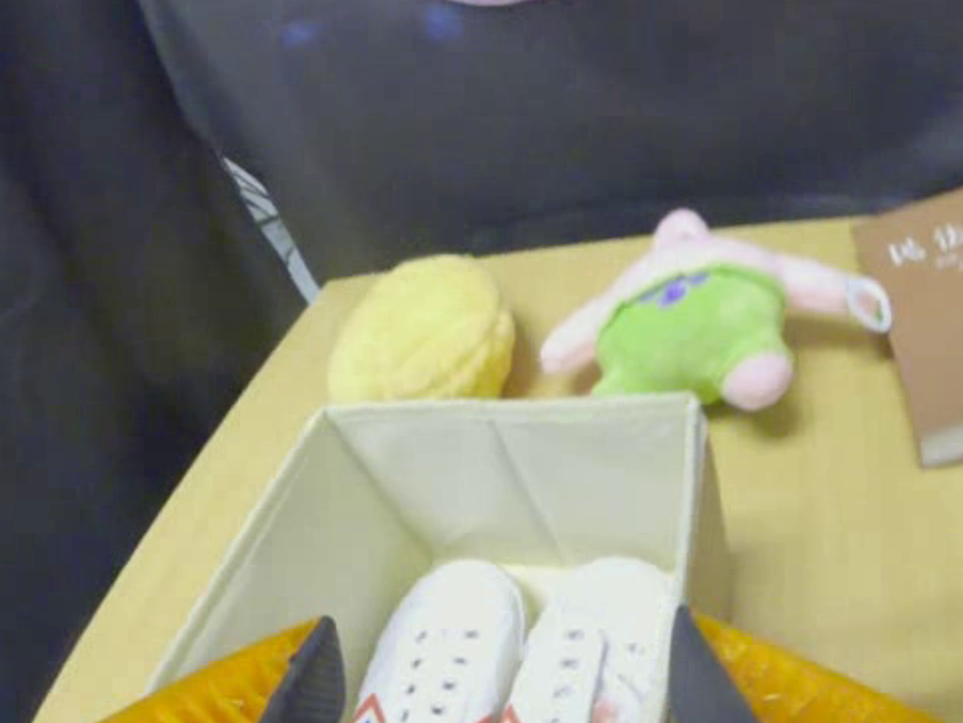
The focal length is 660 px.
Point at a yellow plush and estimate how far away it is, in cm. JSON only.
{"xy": [429, 323], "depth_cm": 50.5}
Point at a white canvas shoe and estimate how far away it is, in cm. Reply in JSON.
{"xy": [447, 649], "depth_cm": 29.9}
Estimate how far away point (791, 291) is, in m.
0.438
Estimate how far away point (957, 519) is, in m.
0.328
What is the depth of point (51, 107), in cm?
54.2
